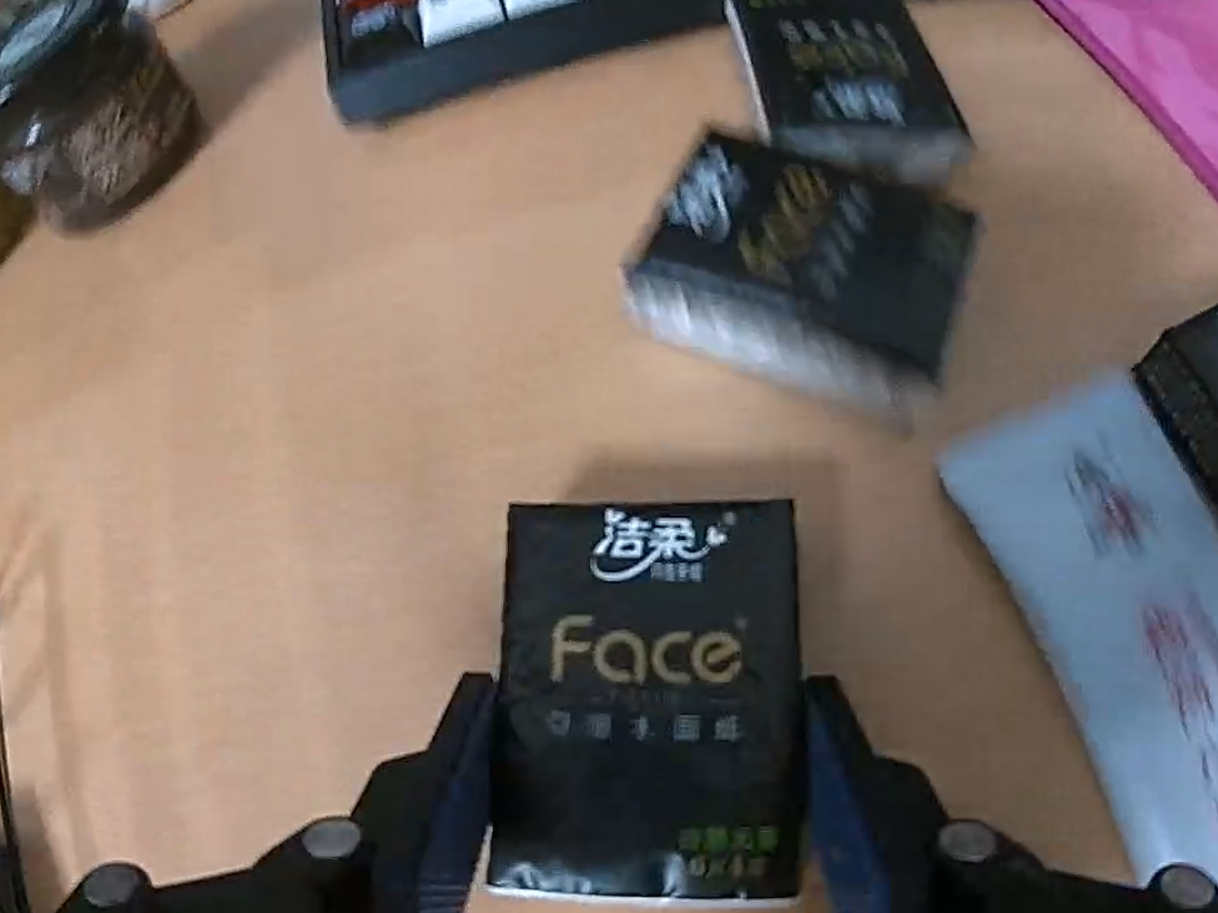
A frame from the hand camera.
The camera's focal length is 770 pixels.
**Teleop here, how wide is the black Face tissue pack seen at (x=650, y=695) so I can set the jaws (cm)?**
Maybe 4.6 centimetres.

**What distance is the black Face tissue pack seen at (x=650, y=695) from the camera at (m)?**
Maybe 0.110 metres.

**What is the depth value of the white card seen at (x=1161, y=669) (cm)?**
It's 11.7 centimetres away.

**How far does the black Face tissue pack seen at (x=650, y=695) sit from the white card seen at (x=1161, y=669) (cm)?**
Close to 9.6 centimetres.

